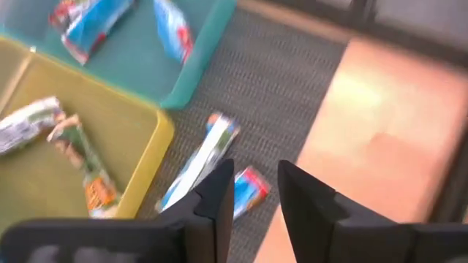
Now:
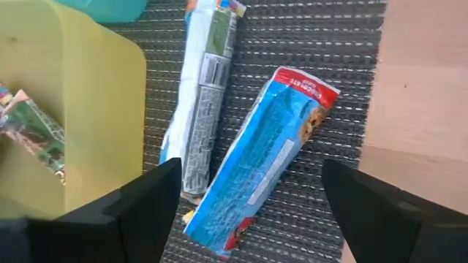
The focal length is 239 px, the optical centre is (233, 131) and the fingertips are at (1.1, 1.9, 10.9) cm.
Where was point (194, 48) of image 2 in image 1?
[209, 144]
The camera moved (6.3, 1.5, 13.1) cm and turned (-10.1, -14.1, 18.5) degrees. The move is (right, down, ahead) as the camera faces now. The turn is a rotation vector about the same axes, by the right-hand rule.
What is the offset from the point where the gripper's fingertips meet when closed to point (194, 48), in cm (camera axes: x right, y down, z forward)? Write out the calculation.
Match in image 1: (209, 144)
Lens distortion: small
With the camera's turn undone = (209, 144) rotated by (10.1, 14.1, -18.5) degrees = (266, 100)
Parallax in x = 266 - 194 = 72 px
Pixels from centre = 266 - 233 = 33 px
Depth = (focal length × move right - pixels from centre × move ahead) / parallax = (239 × 6.3 - 33 × 13.1) / 72 = (1505.7 - 432.3) / 72 = 1073.4 / 72 = 14.9 cm
Right of the camera = (x - centre x) × depth / focal length = (194 - 233) × 14.9 / 239 = -2.4 cm
Down from the camera = (y - centre y) × depth / focal length = (48 - 131) × 14.9 / 239 = -5.2 cm
From the fingertips = (right, down, depth) - fingertips = (-2.4, -5.2, 14.9) - (1.1, 1.9, 10.9) = (-3.5, -7.1, 4.0) cm
Between the fingers? no
